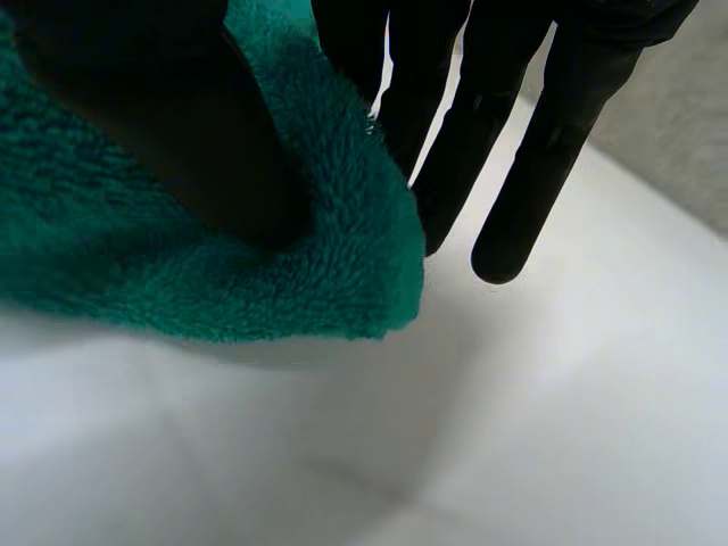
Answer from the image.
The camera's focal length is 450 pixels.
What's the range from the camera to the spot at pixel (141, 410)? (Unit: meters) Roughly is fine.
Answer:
0.10 m
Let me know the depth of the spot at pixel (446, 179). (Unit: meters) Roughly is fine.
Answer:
0.13 m
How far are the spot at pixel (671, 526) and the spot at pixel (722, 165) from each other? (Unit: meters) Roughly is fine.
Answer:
0.45 m
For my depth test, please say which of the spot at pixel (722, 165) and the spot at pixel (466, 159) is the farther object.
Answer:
the spot at pixel (722, 165)
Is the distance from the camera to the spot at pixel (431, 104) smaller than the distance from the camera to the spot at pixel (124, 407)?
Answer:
nope
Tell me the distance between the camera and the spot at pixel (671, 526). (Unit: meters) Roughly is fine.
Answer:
0.14 m
